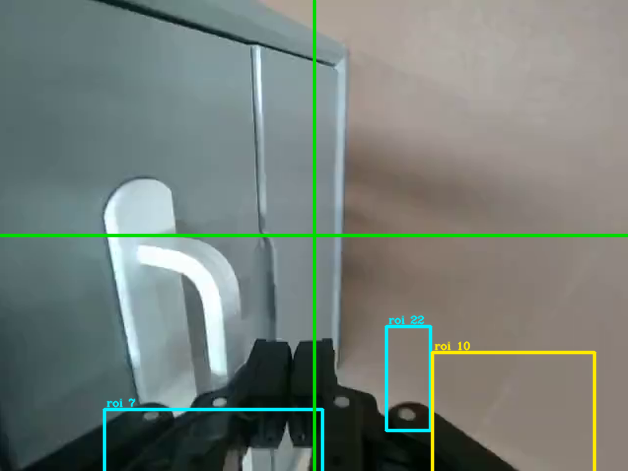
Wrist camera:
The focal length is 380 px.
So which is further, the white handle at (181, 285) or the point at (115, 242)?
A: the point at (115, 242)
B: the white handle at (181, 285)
B

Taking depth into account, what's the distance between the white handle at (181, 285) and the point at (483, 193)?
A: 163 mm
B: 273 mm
B

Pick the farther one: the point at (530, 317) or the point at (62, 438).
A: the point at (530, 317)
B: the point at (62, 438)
A

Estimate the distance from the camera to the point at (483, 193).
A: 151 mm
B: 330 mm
B

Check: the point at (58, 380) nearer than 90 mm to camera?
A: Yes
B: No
B

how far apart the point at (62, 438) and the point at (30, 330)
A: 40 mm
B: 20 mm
A

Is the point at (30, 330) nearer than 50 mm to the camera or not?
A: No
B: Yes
A

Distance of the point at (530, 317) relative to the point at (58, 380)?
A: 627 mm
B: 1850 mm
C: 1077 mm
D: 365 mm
D

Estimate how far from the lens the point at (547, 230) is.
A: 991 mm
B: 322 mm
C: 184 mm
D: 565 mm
B

